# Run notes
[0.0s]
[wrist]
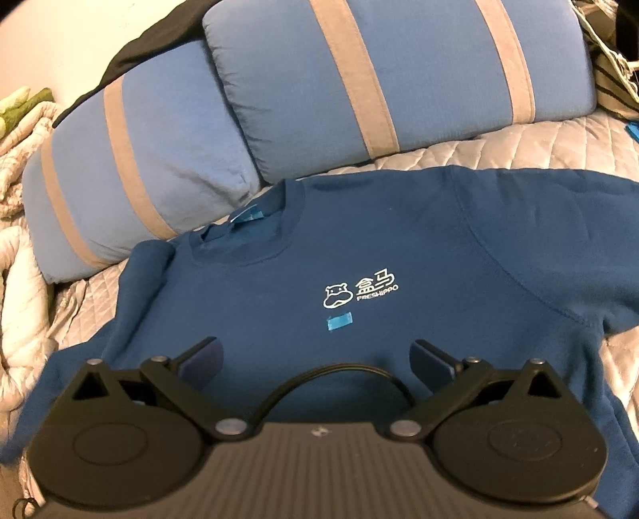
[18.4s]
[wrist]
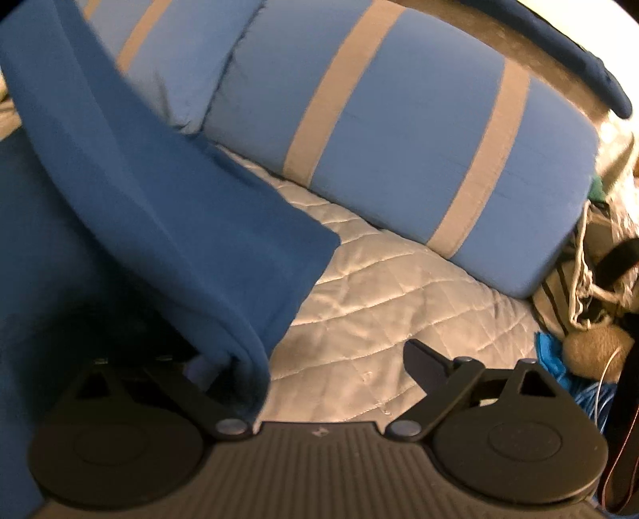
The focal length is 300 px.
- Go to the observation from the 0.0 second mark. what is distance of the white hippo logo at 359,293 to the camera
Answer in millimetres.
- 231 mm
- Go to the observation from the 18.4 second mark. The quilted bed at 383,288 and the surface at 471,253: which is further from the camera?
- The surface at 471,253
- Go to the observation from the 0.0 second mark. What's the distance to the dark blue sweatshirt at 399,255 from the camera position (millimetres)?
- 242 mm
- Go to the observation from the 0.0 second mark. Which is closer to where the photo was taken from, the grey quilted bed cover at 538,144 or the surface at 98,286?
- The grey quilted bed cover at 538,144
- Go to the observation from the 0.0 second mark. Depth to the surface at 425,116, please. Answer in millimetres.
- 318 mm
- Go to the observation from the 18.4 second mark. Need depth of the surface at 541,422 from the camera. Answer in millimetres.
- 47 mm
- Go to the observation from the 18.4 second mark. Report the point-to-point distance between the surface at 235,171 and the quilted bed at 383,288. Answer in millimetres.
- 204 mm
